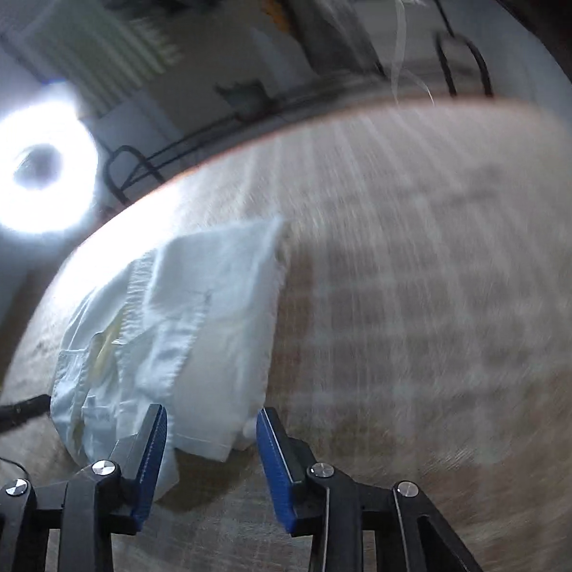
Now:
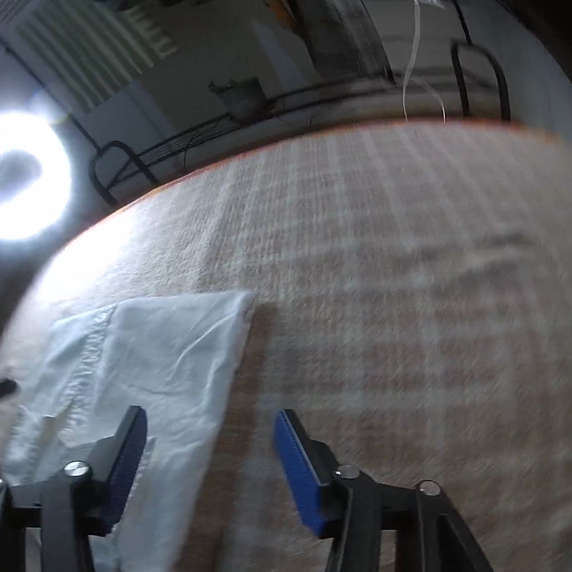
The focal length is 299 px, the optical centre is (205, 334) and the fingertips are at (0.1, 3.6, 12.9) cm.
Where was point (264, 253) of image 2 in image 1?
[294, 199]
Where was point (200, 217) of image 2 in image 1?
[231, 186]
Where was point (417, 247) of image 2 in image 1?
[416, 188]
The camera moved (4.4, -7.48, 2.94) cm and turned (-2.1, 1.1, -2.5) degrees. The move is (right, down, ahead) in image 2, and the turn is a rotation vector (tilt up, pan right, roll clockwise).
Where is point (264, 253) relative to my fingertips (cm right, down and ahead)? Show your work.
Match in image 1: (294, 199)
Lens distortion: too large to triangulate
Depth ≈ 24.3 cm
Right of the camera ≈ 5.0 cm
Down from the camera ≈ -6.9 cm
Offset = (right, down, depth) - fingertips = (5.0, -6.9, 24.3) - (0.1, 3.6, 12.9) = (4.9, -10.5, 11.4) cm
Is that point where the fingertips would close? no
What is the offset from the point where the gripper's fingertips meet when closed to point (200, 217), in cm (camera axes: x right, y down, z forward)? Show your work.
Match in image 1: (231, 186)
Lens distortion: too large to triangulate
Depth ≈ 33.0 cm
Right of the camera ≈ -0.5 cm
Down from the camera ≈ -13.7 cm
Offset = (right, down, depth) - fingertips = (-0.5, -13.7, 33.0) - (0.1, 3.6, 12.9) = (-0.6, -17.3, 20.1) cm
Is that point where the fingertips would close? no
